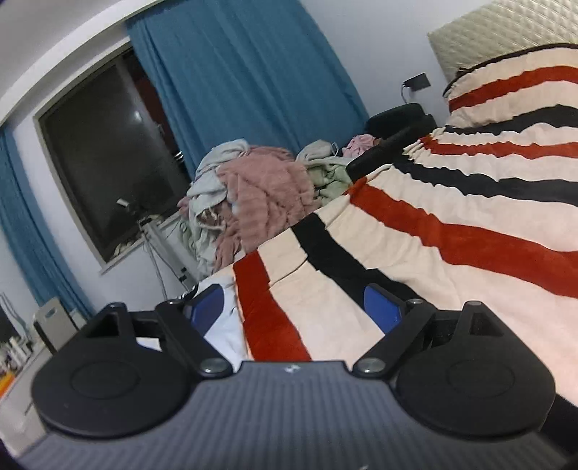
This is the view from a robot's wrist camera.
Quick one: depth of pixel column 328, row 237? Report lengths in m. Just the number.
0.67
Is pixel column 93, row 153 nearer the camera than pixel column 208, row 238, or is it the reverse?
pixel column 208, row 238
Pixel column 221, row 254 or pixel column 253, row 19, farther from camera?
pixel column 253, row 19
distance pixel column 93, row 153 and pixel column 328, row 237
Report lengths in m. Just the number.
1.98
Need depth of pixel column 242, row 9 from the camera. Report lengths in m. Just the number.
1.57
What's the distance from my viewpoint to pixel column 139, row 254? Report lengths in m. Just the number.
1.74
